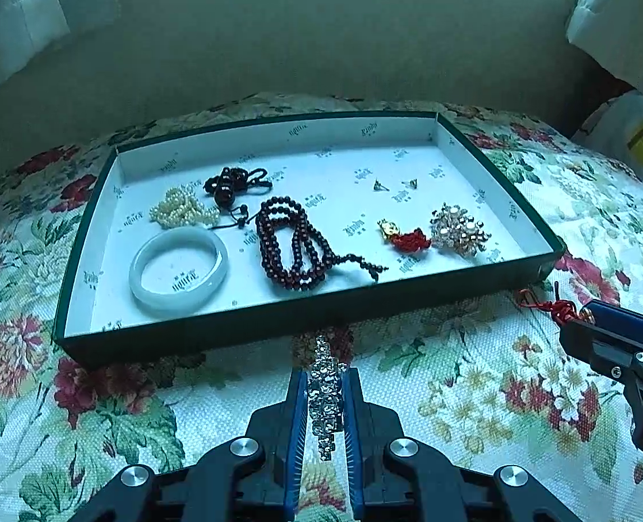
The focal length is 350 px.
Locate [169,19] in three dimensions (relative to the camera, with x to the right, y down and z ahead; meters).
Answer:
(-0.212, -0.348, 0.383)

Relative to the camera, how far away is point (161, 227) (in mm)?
255

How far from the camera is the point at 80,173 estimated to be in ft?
1.156

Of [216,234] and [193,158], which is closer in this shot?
[216,234]

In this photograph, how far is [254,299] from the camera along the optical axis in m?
0.212

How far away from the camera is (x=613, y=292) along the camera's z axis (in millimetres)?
231

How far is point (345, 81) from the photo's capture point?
1.722 feet

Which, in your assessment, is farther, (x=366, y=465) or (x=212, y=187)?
(x=212, y=187)

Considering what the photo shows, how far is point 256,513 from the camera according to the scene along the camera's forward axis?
6.0 centimetres

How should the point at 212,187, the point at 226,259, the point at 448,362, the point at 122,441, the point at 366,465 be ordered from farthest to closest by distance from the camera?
the point at 212,187 → the point at 226,259 → the point at 448,362 → the point at 122,441 → the point at 366,465

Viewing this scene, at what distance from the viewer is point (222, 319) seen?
0.169 m

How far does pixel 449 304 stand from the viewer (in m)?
0.217

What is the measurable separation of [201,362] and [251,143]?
8.56 inches

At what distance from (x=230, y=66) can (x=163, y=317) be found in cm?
42.1

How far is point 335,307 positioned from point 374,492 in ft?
0.411

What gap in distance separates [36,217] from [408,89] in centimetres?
57.8

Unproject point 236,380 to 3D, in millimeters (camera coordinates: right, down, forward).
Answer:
(-46, 63, 178)

